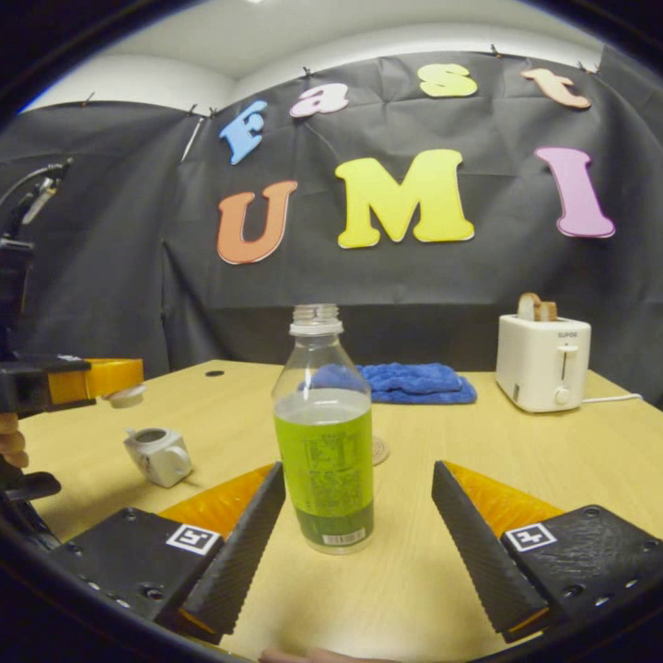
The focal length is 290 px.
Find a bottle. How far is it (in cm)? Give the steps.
Position in the image: (322, 388)
Endpoints: (276, 430), (371, 428)
Apparent size = √((371 − 276)² + (430 − 428)²) = 95 px
Actual size ≈ 5.4 cm
Depth = focal length × actual size / apparent size = 290 × 5.4 / 95 = 16.5 cm
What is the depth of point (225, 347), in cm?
93.2
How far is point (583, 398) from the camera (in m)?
0.41
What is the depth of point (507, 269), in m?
0.60
